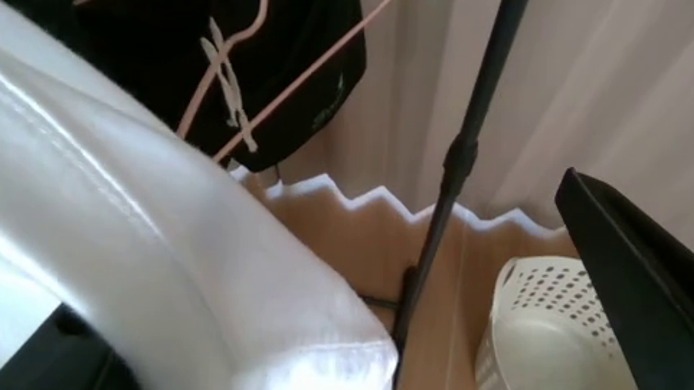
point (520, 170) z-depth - 1.20 m.
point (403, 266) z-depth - 1.34 m.
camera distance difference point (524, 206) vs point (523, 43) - 0.47 m.
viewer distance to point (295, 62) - 0.58 m.
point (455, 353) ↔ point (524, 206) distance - 0.48 m.
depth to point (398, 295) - 1.29 m.
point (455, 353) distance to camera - 1.22 m.
